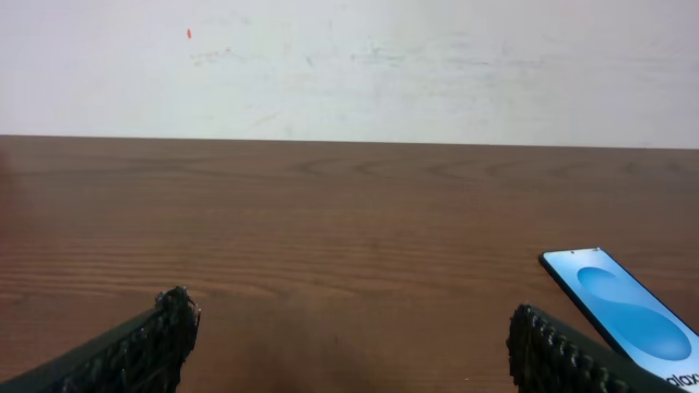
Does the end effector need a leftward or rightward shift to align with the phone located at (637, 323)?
right
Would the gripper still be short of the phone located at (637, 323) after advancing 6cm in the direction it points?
yes
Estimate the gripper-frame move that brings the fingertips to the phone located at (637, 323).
24.2cm right, 15.6cm down, 15.0cm forward
